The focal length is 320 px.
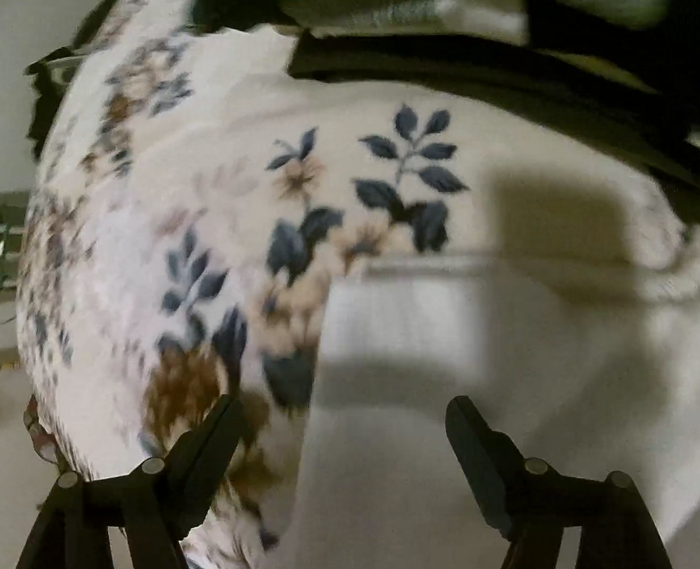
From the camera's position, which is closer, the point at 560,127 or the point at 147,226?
the point at 560,127

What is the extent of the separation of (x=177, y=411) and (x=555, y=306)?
0.275 m

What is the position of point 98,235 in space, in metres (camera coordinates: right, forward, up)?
(-0.271, 0.269, 0.059)

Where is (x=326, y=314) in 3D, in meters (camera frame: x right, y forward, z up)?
(-0.014, 0.183, -0.017)

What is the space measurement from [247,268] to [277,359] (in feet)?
0.202

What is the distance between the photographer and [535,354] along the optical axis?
0.145 meters

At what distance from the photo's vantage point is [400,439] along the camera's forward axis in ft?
0.535

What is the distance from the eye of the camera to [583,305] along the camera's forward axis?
140 millimetres

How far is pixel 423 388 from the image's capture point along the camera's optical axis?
16.1 centimetres

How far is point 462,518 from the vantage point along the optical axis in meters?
0.142

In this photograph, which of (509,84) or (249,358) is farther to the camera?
(249,358)

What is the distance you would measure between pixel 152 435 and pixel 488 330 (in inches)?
11.24

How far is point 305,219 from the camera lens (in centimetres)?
19.0

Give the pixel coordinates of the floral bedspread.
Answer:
(220, 177)

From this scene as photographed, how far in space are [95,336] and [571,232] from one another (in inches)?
16.41

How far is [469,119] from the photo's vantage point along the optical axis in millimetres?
157

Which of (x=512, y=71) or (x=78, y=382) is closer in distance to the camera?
(x=512, y=71)

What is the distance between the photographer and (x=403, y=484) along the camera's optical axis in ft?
0.521
